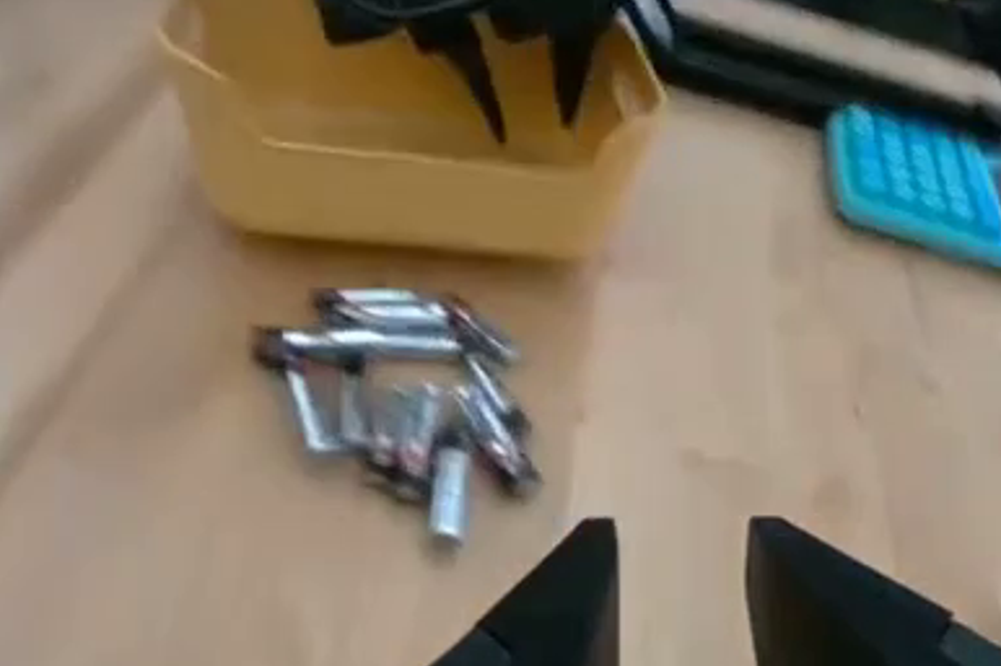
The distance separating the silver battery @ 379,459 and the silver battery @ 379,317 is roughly 2.8 inches.
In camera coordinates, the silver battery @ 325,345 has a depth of 13.1 inches.
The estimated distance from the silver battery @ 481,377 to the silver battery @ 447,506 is 2.6 inches.
